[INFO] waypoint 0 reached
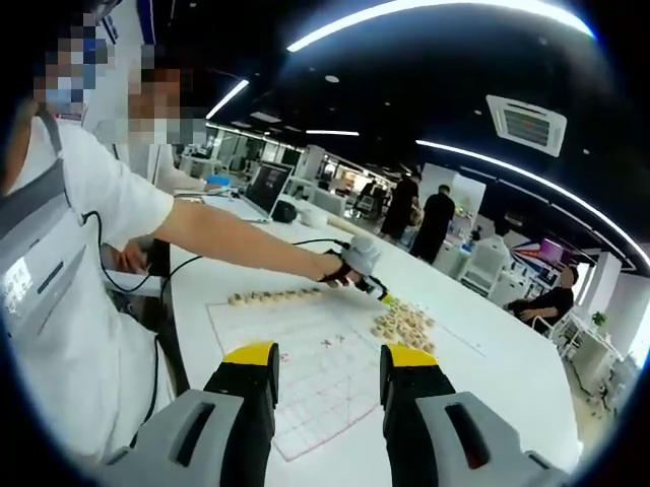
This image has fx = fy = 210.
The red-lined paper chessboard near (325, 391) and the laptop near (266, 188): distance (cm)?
89.0 cm
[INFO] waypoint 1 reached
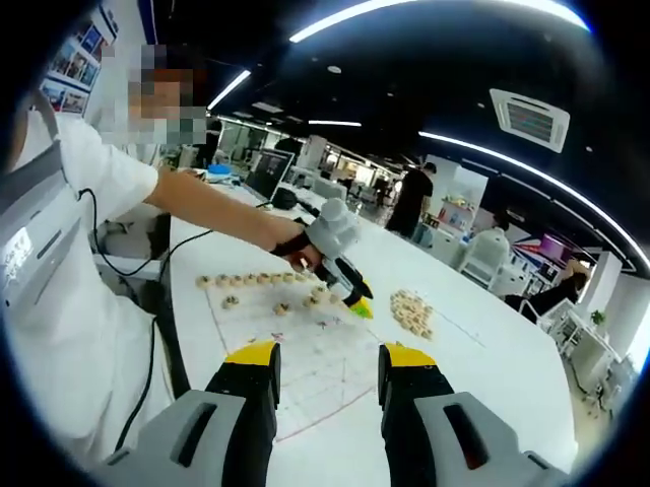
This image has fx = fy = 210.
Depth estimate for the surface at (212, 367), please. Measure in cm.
20.2 cm
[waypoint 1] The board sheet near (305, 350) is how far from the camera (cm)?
28.6 cm
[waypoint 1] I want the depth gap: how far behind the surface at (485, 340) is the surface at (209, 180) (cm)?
59.0 cm
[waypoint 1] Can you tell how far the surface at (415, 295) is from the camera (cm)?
56.9 cm
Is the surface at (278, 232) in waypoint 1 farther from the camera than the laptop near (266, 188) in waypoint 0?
no
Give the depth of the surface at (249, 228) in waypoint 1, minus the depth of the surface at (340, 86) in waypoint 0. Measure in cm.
-240.7 cm
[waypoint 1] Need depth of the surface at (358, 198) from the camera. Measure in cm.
498.9 cm
